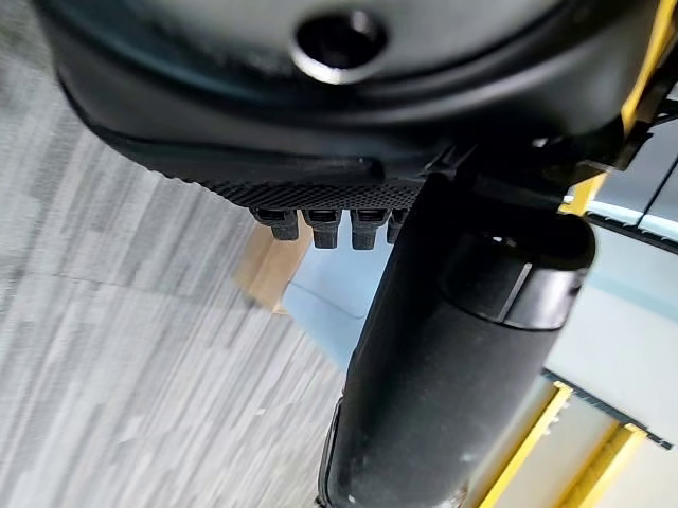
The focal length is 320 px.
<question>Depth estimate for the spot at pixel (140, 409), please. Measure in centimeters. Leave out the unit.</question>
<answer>86.8</answer>
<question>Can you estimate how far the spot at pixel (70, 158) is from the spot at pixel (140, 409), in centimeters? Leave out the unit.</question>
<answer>67.2</answer>
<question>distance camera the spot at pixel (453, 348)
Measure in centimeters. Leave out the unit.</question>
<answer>6.7</answer>
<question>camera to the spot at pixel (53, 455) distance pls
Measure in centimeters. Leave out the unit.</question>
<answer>74.3</answer>
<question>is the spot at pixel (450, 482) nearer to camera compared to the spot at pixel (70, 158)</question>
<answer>yep</answer>
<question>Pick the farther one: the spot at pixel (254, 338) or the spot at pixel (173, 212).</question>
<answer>spot at pixel (254, 338)</answer>
